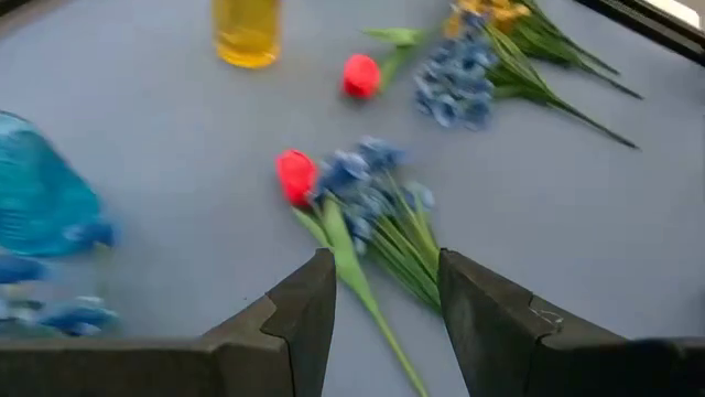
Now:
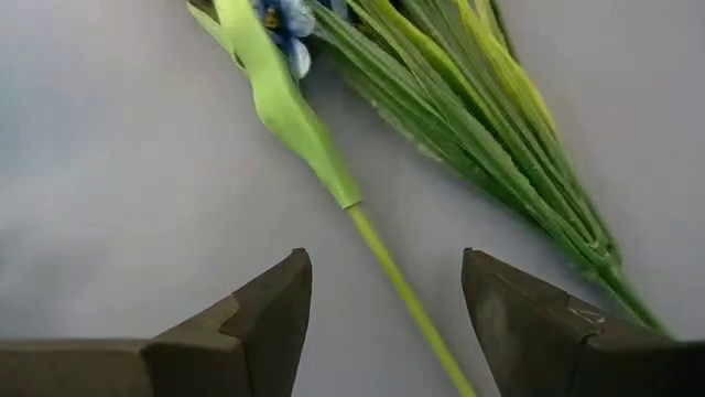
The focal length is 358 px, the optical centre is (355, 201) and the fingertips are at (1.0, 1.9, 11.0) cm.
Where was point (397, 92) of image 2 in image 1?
[396, 265]
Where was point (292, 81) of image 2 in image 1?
[356, 254]
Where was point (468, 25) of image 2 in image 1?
[419, 234]
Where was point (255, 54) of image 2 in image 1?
[342, 245]
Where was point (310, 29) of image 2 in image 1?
[363, 235]
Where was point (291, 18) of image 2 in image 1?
[355, 230]
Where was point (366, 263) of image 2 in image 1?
[376, 337]
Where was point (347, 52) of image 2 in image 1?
[379, 247]
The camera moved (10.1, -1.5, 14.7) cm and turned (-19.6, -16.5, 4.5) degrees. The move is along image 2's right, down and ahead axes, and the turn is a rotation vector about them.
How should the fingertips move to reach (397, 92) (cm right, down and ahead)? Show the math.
Same point in image 1: (396, 265)
Lens distortion: small
Without the rotation = (396, 265) rotated by (19.6, 16.5, -4.5) degrees = (508, 133)
Shift in x = 508 - 397 = 111 px
Pixels from centre = 508 - 355 = 153 px
Depth = (focal length · move right - pixels from centre · move ahead) / shift = (358 · 10.1 - 153 · 14.7) / 111 = (3615.8 - 2249.1) / 111 = 1366.7 / 111 = 12.3 cm
Right of the camera = (x - centre x) · depth / focal length = (397 - 355) · 12.3 / 358 = 1.4 cm
Down from the camera = (y - centre y) · depth / focal length = (92 - 201) · 12.3 / 358 = -3.7 cm
Offset = (right, down, depth) - fingertips = (1.4, -3.7, 12.3) - (1.0, 1.9, 11.0) = (0.4, -5.6, 1.3) cm
Would the fingertips close on that exact spot? no
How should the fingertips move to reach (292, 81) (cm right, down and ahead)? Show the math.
Same point in image 1: (356, 254)
Lens distortion: small
Without the rotation = (356, 254) rotated by (19.6, 16.5, -4.5) degrees = (463, 125)
Shift in x = 463 - 292 = 171 px
Pixels from centre = 463 - 355 = 108 px
Depth = (focal length · move right - pixels from centre · move ahead) / shift = (358 · 10.1 - 108 · 14.7) / 171 = (3615.8 - 1587.6) / 171 = 2028.2 / 171 = 11.9 cm
Right of the camera = (x - centre x) · depth / focal length = (292 - 355) · 11.9 / 358 = -2.1 cm
Down from the camera = (y - centre y) · depth / focal length = (81 - 201) · 11.9 / 358 = -4.0 cm
Offset = (right, down, depth) - fingertips = (-2.1, -4.0, 11.9) - (1.0, 1.9, 11.0) = (-3.1, -5.9, 0.9) cm
Would the fingertips close on that exact spot? no
